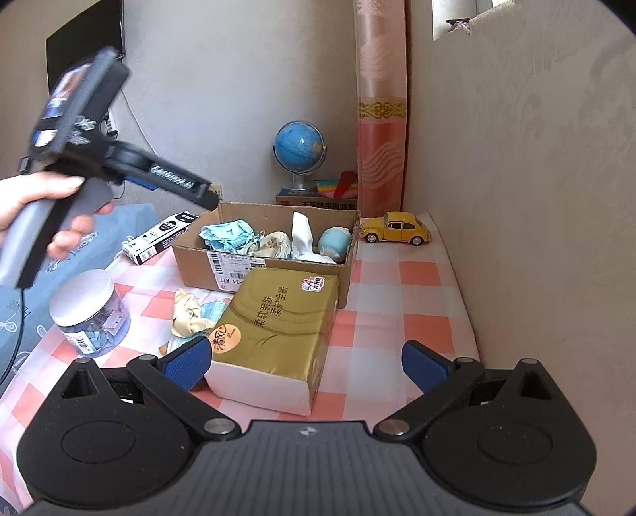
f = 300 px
**Question:** What is the Euclidean distance between the crumpled blue masks at (226,235) and the white-lidded jar at (89,313) in inches? No need to be exact.
**Answer:** Around 9 inches, point to point.

**Question:** Tell me the distance from the camera to the tissue pack at (278,325). Measure in inches. No need to be exact.
**Answer:** About 10 inches from the camera.

**Question:** depth of the white-lidded jar at (89,313)
Measure in inches. No need to be exact.
**Answer:** The white-lidded jar at (89,313) sits about 10 inches away.

**Question:** Tell me how far into the scene the yellow toy car at (397,227) sits, measured from the camera. Measure in inches. No need to be exact.
**Answer:** It's 18 inches away.

**Question:** depth check: the crumpled blue masks at (226,235) beyond the surface at (170,36)? True or false?
**Answer:** false

